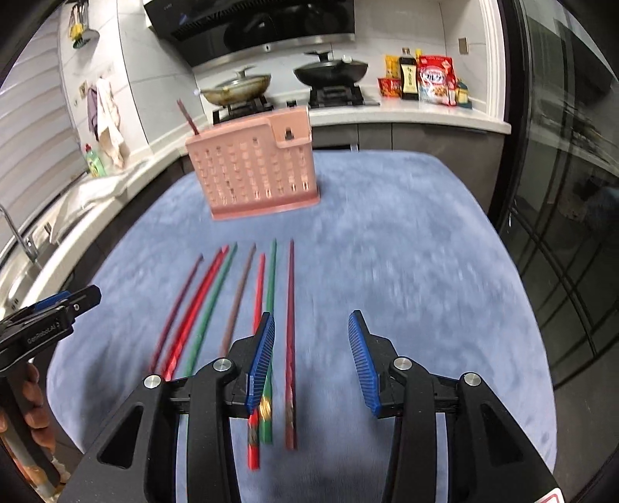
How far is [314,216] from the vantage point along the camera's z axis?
1.145 feet

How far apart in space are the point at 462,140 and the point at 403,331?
2.837 ft

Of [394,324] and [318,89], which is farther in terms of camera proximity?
[318,89]

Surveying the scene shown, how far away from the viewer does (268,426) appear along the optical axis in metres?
0.155

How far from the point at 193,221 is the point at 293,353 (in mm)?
314

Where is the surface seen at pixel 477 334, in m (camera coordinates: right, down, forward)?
(0.161, 0.071, 0.183)

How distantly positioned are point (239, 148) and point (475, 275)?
0.345 m

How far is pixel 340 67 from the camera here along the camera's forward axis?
26.68 inches

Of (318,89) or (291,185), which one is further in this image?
(318,89)

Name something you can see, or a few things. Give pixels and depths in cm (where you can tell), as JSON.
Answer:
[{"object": "dark glass door", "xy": [560, 193]}, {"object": "pink slotted utensil holder", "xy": [255, 174], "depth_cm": 32.8}]

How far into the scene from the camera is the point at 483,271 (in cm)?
23.3

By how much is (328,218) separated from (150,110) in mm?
993

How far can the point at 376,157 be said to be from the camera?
0.492 meters

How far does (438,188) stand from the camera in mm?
367

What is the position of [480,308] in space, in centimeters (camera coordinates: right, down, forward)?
(17.7, 5.0, 20.2)

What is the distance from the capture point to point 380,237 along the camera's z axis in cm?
29.8

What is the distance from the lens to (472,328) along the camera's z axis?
188mm

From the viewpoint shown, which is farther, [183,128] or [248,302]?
[183,128]
